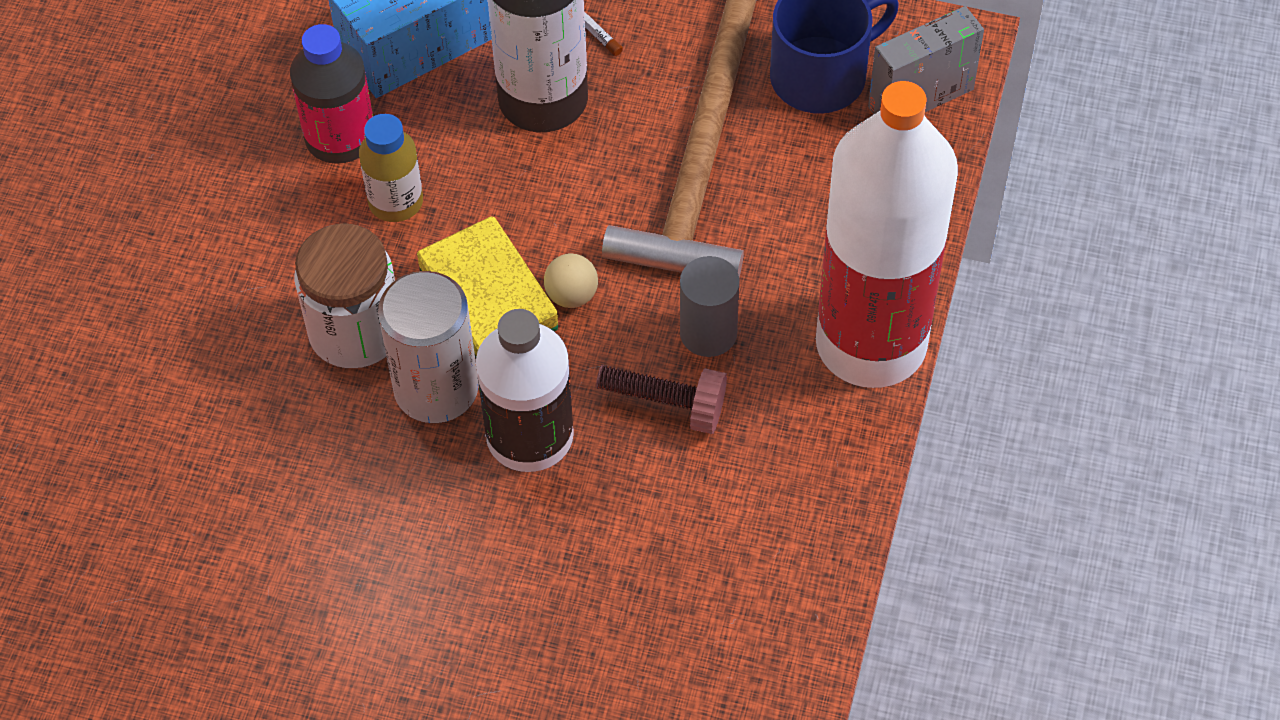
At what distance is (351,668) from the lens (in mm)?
1752

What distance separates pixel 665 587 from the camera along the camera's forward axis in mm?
1783

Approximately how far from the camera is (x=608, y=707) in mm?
1734

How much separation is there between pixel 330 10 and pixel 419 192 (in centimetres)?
18.5

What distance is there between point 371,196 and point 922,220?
1.598 feet

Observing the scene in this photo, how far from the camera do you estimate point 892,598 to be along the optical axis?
8.482 feet

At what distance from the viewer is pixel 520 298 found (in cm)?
188.5

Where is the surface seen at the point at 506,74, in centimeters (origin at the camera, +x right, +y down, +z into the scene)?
(-10.8, -23.1, 195.0)

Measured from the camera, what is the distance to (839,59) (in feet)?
6.390

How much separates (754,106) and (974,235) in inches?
31.96

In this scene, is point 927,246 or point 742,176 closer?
point 927,246

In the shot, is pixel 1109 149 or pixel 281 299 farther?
pixel 1109 149

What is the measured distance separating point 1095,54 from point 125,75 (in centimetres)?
136.8

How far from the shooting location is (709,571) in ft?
5.870

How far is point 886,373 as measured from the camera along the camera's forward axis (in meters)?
1.852

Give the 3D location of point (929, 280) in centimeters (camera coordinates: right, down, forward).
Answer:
(21.2, -5.8, 176.2)

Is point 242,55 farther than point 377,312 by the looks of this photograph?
Yes
